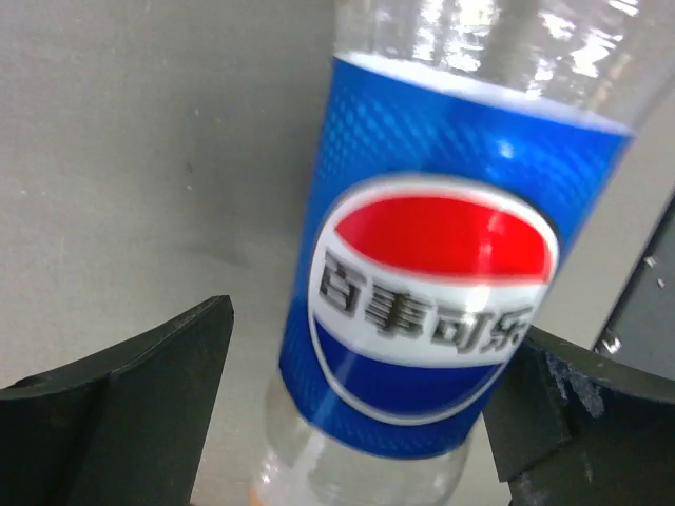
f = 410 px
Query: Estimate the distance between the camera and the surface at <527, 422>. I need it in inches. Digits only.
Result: 4
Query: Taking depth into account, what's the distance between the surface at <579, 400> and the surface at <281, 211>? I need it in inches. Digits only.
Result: 4
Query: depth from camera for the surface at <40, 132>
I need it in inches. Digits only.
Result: 6
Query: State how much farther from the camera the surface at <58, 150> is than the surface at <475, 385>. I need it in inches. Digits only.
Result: 3
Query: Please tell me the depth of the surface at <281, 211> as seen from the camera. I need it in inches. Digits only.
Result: 6
